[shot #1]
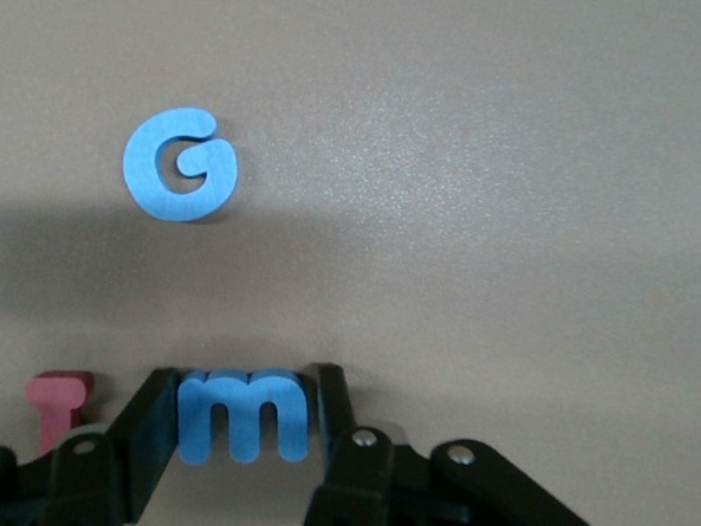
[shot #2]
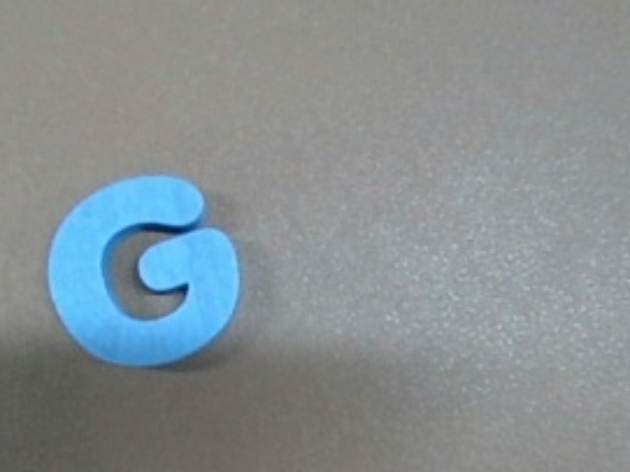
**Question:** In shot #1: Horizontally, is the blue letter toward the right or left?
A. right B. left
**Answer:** B

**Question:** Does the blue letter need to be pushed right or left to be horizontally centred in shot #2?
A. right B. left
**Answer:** A

